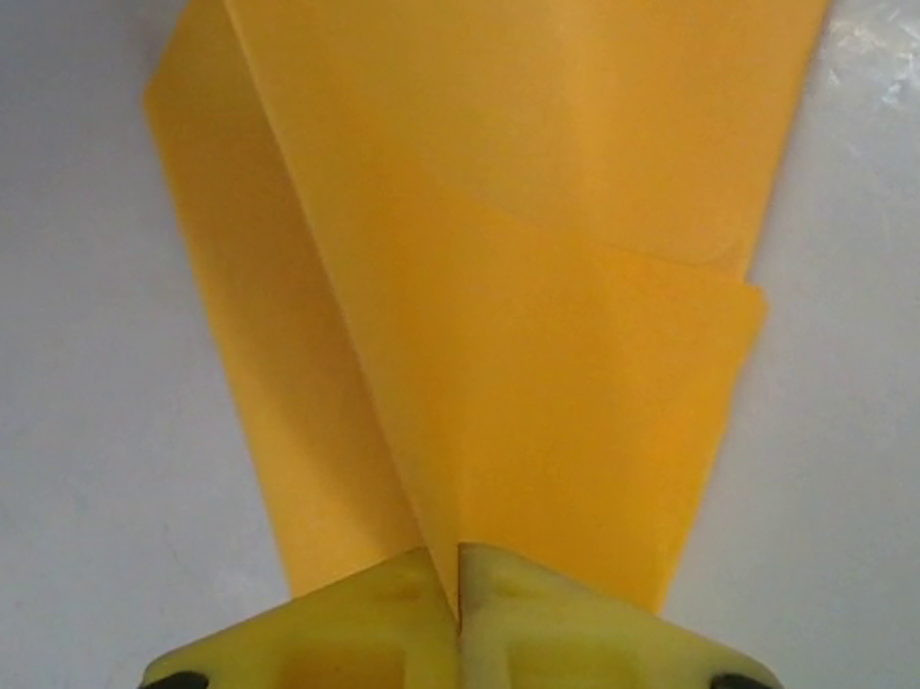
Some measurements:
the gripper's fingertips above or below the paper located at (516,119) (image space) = below
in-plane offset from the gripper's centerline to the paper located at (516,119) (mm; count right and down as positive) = (+7, -46)
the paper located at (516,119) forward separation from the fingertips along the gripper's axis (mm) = 37
